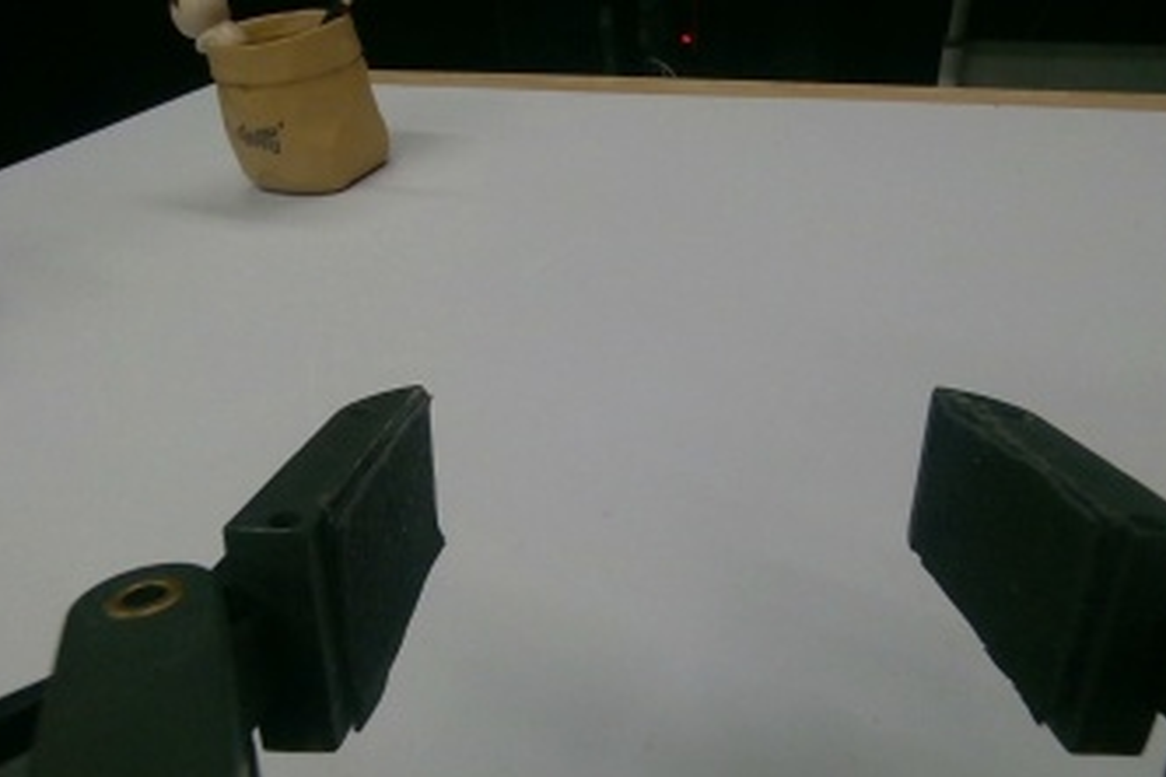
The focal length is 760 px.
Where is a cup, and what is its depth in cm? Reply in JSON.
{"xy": [299, 103], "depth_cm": 37.6}
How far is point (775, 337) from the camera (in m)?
0.25
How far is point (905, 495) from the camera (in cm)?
19.2
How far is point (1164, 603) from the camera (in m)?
0.07
